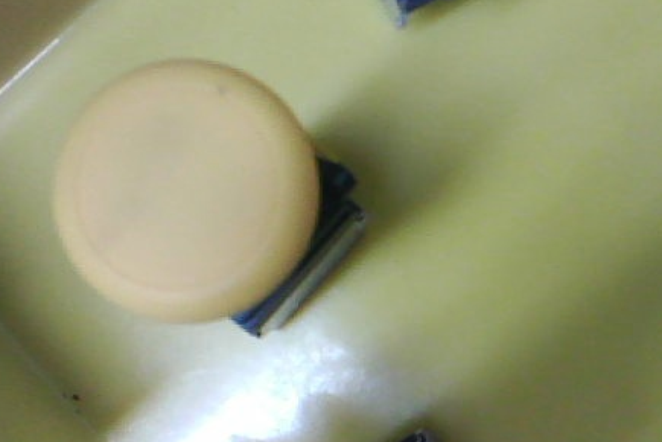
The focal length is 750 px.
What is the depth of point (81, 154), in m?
0.11
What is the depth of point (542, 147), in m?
0.18
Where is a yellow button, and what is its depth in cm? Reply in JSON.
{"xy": [187, 182], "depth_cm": 10.7}
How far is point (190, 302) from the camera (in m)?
0.11
